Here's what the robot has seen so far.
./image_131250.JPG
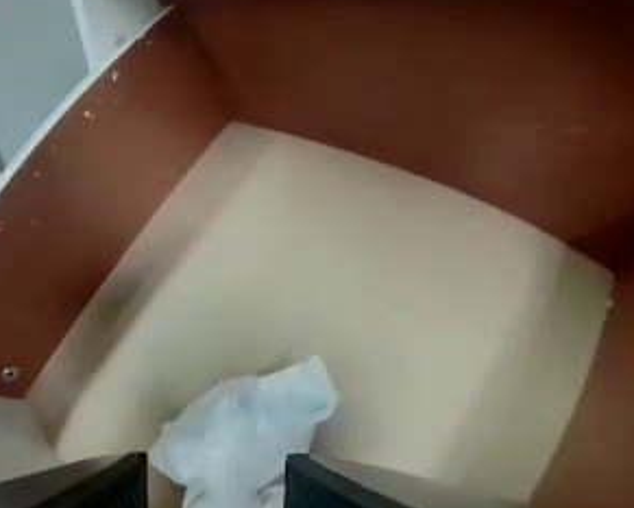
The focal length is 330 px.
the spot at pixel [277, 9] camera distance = 14.9 cm
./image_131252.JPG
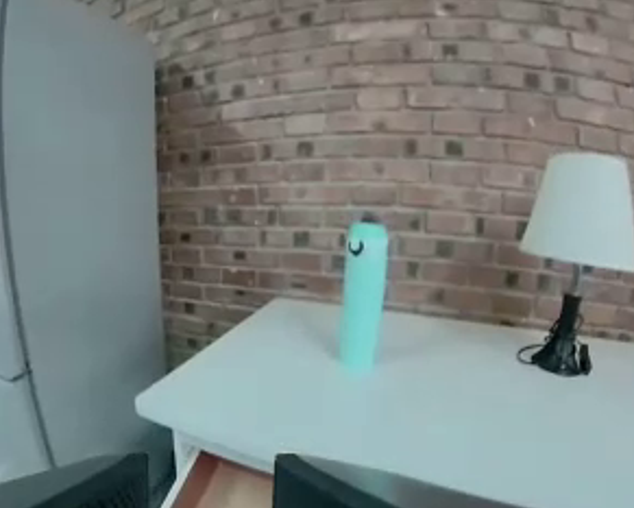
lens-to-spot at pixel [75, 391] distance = 55.7 cm
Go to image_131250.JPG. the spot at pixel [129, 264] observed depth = 18.1 cm
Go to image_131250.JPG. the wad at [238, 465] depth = 10.9 cm
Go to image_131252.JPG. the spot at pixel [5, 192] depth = 40.1 cm
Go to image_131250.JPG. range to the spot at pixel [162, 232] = 19.1 cm
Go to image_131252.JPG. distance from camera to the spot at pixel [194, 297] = 94.4 cm
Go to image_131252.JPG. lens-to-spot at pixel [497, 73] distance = 73.1 cm
